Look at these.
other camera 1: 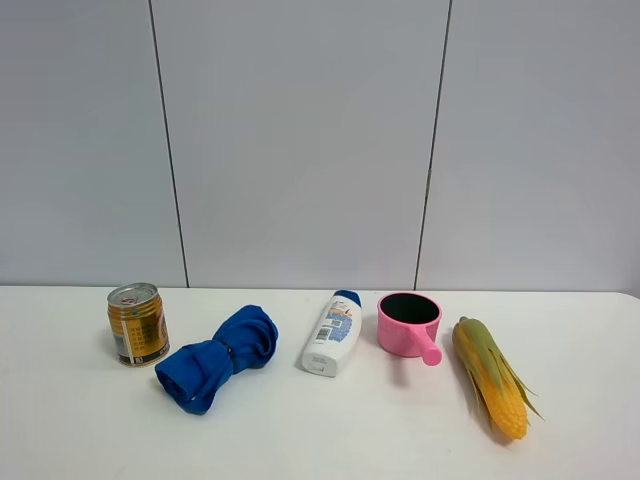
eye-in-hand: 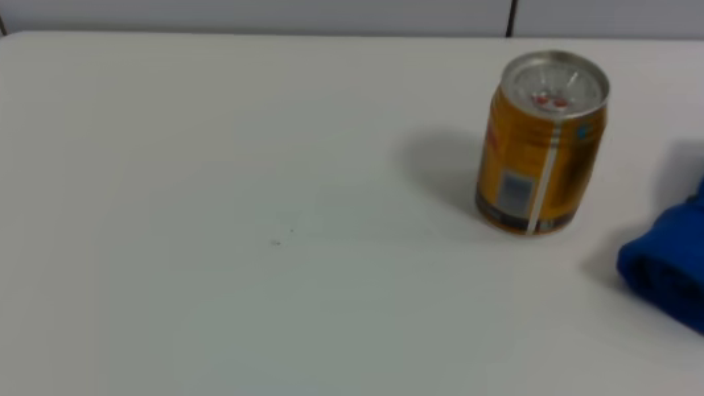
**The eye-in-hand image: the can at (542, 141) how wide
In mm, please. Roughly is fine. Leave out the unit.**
64

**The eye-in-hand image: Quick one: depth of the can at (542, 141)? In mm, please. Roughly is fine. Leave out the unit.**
449

